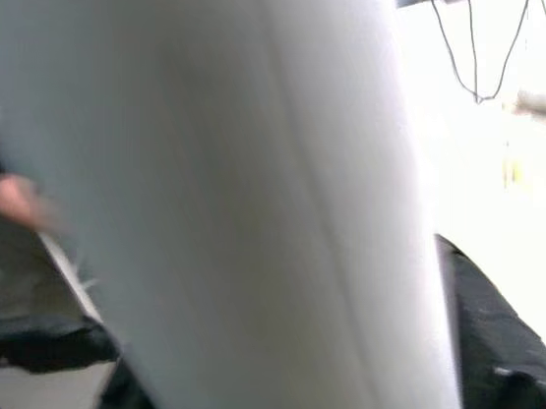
Input: How long would a straight line from the surface at [322, 335] to the surface at [360, 224] be (centimetres)? Round it.
Output: Approx. 2 cm
Input: Check which of the surface at [281, 46] and the surface at [490, 283] is farther from the camera.
Output: The surface at [490, 283]
Input: Could you check if the surface at [151, 313] is closer to the camera than 3 cm? Reply YES or NO.
Output: NO
Input: Give the depth of the surface at [322, 335] relative to the camera. In centimetres, please. Round it.
Output: Approx. 6 cm
Input: How far away from the viewer does the surface at [102, 5] sit (centimetres)? Round it.
Output: Approx. 5 cm
Input: Would you say the surface at [310, 347] sits under 8 cm away from the camera? Reply YES or NO.
Output: YES
Input: Distance of the surface at [360, 224] from the lens (centimetres)? Round it.
Output: Approx. 6 cm
